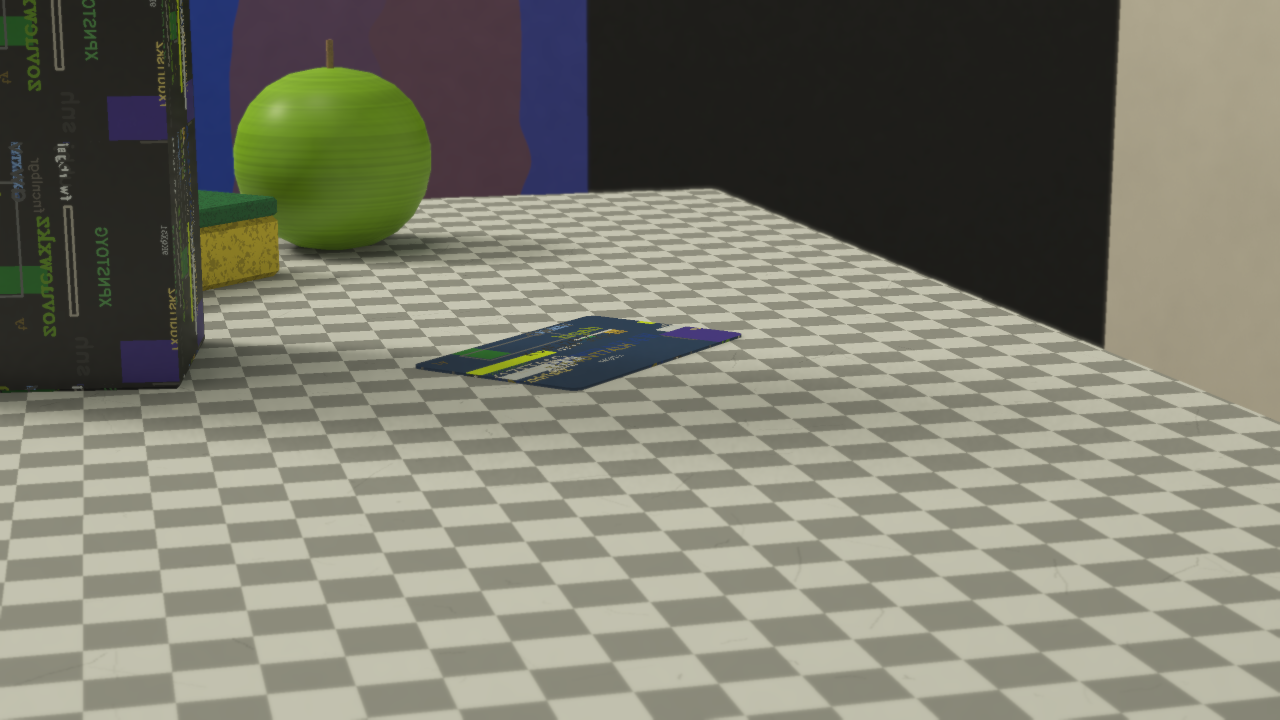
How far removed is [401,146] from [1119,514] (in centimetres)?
37.8

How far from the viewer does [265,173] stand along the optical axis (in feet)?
2.36

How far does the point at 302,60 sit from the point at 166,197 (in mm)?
662

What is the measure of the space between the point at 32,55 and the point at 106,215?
43 millimetres

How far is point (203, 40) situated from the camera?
114.3 cm

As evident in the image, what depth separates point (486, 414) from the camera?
49.6cm

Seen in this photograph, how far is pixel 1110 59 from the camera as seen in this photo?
3788 mm

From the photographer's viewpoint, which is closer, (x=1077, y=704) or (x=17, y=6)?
(x=1077, y=704)

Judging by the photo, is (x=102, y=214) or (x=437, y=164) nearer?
(x=102, y=214)

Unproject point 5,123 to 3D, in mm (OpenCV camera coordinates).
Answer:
(-156, -58, 506)

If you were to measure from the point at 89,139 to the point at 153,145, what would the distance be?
0.051ft

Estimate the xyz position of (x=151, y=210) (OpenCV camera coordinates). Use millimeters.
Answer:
(-122, -37, 514)

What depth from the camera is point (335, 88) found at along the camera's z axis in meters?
0.72

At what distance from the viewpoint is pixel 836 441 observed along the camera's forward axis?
18.49 inches

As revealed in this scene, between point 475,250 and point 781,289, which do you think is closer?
point 781,289

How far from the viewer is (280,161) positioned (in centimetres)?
71.5

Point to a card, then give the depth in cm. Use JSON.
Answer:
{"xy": [579, 352], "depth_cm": 56.4}

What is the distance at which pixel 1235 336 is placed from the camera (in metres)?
0.89
